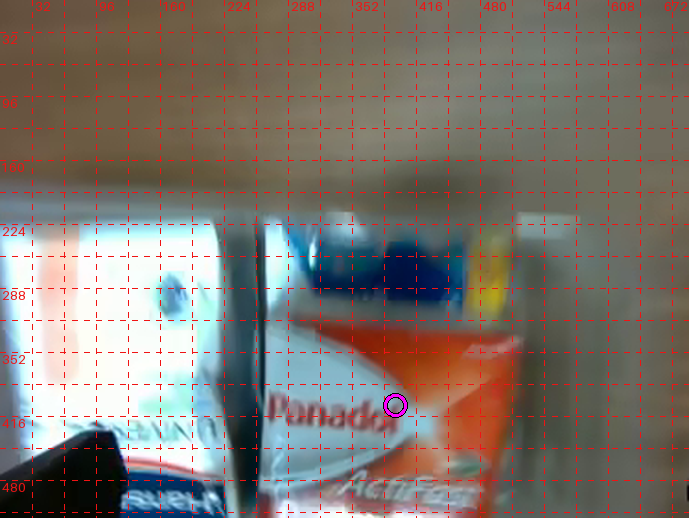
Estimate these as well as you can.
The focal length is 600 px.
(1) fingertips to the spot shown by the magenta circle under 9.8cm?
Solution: yes
